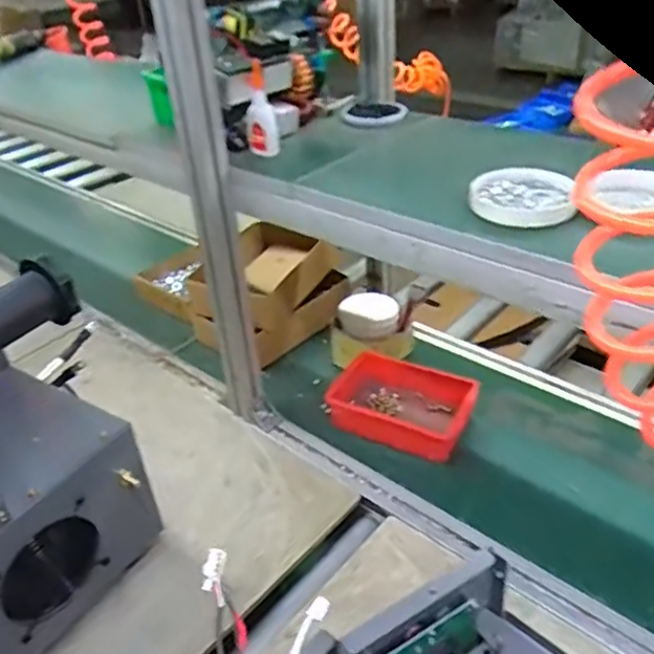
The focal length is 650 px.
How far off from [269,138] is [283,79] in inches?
3.72

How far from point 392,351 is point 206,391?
1.063 feet

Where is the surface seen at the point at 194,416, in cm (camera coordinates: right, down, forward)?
(-20.8, 14.0, 101.2)

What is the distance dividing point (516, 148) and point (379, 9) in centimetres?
29.4

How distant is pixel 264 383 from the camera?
3.413ft

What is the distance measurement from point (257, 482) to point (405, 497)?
202 millimetres

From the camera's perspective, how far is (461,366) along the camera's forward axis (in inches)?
44.95

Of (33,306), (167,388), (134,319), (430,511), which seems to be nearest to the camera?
(33,306)

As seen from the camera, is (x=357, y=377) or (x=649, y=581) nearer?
(x=649, y=581)

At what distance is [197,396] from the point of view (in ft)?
3.541

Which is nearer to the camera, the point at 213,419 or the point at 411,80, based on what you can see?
the point at 213,419

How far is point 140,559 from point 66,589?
0.115 metres

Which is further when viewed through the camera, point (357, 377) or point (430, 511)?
point (357, 377)

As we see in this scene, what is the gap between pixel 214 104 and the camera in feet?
2.587

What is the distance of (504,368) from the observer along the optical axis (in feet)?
3.643

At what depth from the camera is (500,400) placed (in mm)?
1025

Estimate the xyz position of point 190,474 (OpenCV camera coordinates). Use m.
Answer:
(-0.189, 0.204, 0.895)

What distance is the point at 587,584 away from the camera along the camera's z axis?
0.767m

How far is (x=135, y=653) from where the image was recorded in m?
0.708

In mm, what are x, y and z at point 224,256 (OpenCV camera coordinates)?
(-141, -98, 891)

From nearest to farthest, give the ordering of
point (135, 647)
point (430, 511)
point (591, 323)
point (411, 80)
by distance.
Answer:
point (591, 323) < point (135, 647) < point (430, 511) < point (411, 80)

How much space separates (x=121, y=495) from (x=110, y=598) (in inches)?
5.79

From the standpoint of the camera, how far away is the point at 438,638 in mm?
512
